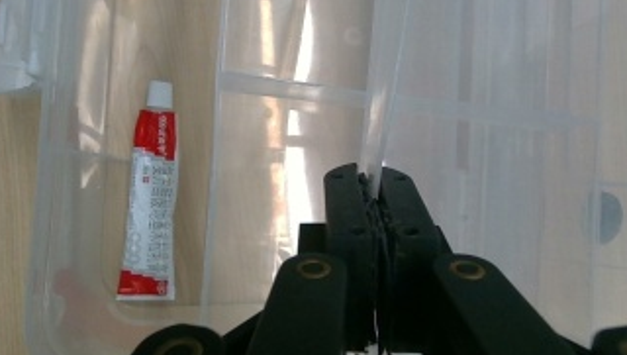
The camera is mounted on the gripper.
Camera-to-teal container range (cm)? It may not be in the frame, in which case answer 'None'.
None
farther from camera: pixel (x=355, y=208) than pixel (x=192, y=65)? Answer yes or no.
no
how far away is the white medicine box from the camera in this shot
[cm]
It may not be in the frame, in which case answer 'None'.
None
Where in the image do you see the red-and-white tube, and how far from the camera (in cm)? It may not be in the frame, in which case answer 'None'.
(x=149, y=202), 26.1 cm
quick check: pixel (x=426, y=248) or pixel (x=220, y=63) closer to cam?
Should be pixel (x=426, y=248).
